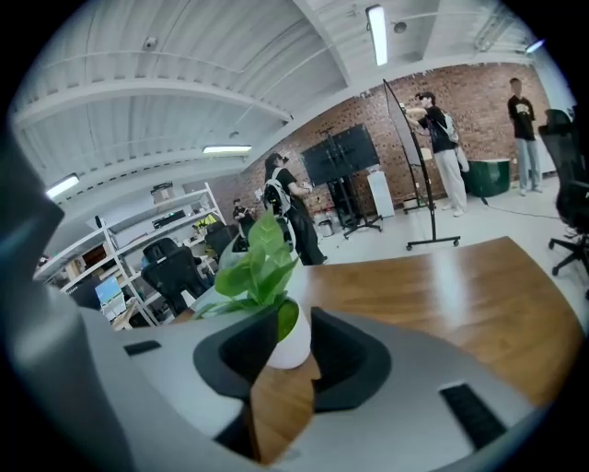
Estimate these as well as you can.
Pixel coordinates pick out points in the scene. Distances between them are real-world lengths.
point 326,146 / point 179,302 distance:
2.833 m
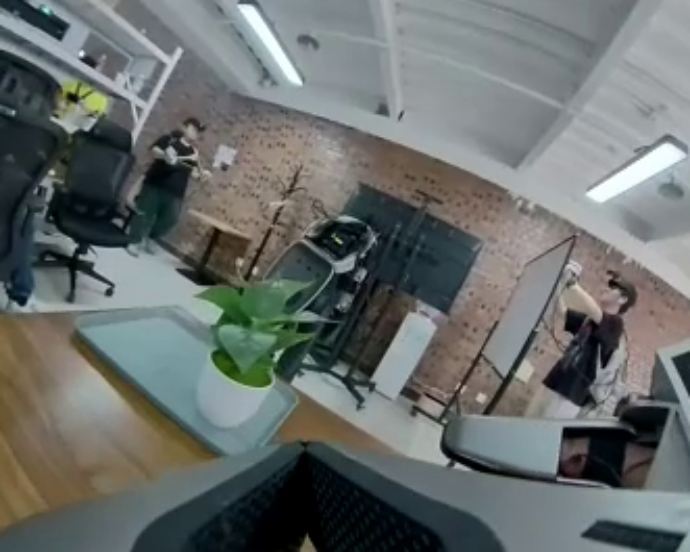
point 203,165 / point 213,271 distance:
1.542 m
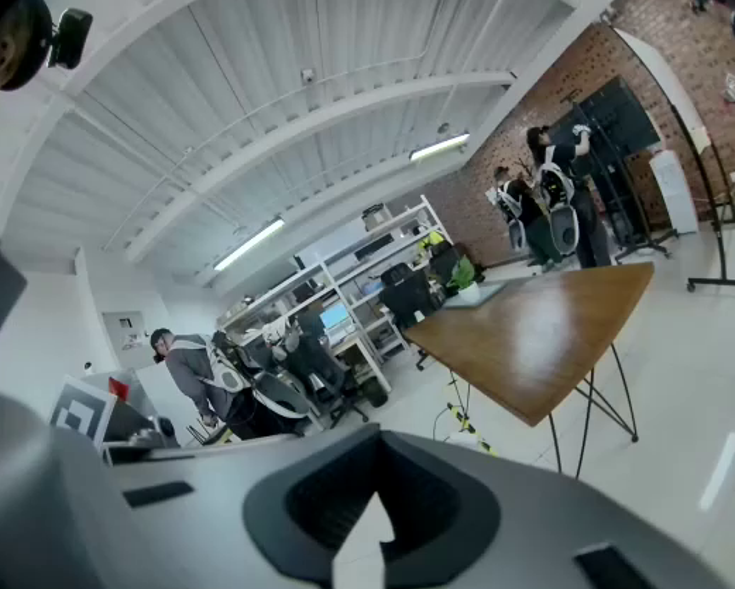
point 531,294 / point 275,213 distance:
3.544 m
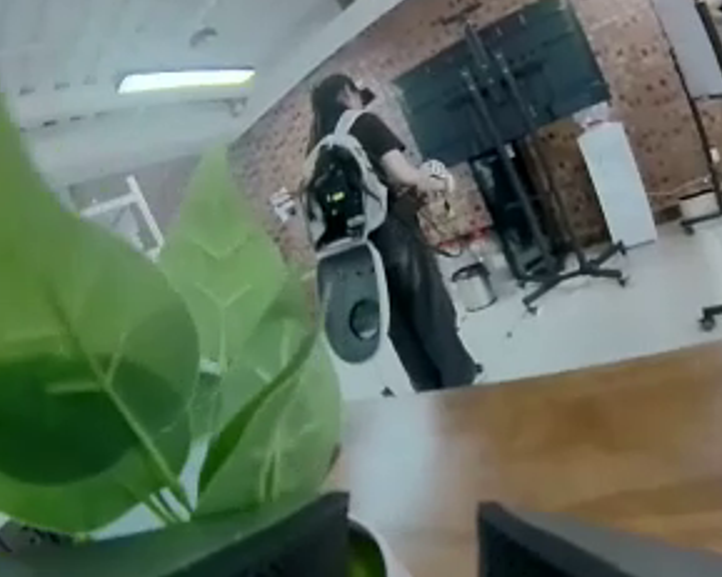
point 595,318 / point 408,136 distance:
2.233 m
